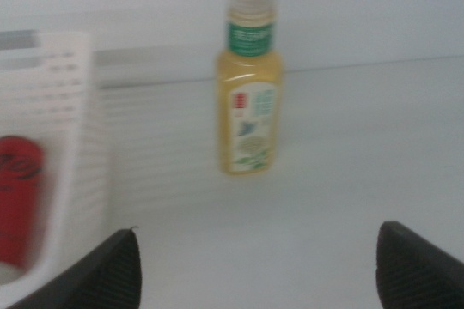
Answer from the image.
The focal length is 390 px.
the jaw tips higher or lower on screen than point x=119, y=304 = higher
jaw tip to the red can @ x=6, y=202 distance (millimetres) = 281
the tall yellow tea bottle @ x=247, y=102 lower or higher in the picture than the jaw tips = higher
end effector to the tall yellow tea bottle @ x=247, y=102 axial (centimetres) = 25.4
